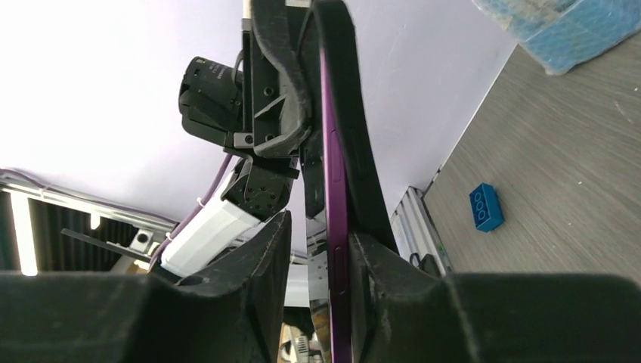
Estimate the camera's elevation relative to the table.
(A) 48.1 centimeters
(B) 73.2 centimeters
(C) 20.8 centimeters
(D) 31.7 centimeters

(D)

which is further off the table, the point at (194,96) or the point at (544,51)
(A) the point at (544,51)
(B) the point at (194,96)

(B)

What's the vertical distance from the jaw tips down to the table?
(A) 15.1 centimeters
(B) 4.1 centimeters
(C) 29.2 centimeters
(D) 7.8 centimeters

(C)

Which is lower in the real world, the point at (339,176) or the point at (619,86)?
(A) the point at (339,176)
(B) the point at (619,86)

(B)

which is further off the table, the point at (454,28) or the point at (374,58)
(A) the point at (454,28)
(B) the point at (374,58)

(B)

